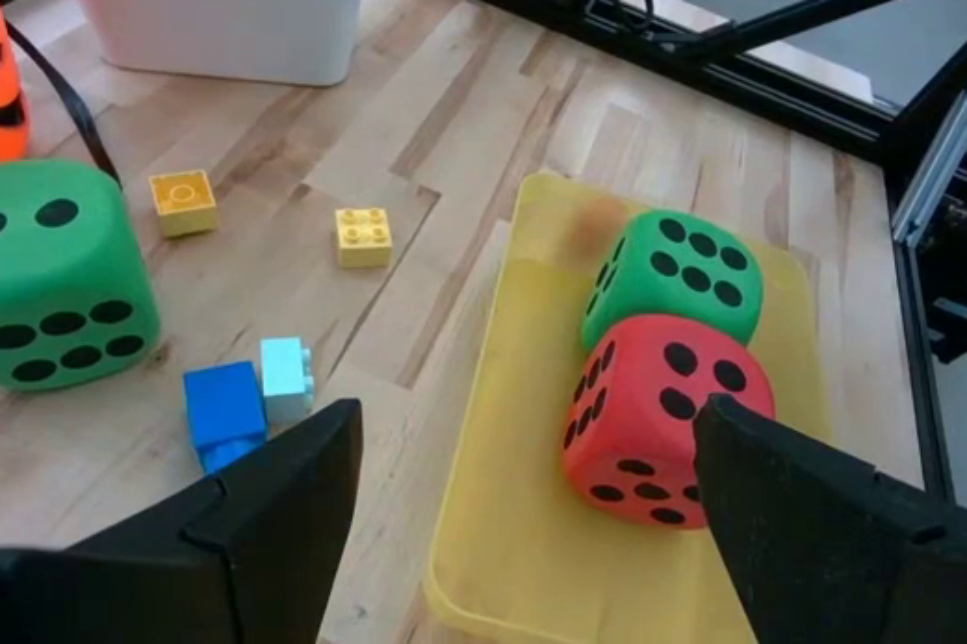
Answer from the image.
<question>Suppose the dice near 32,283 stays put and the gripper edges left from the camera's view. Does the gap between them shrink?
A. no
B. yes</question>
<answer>B.</answer>
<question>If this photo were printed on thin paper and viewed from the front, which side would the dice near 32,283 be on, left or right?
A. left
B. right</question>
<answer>A.</answer>
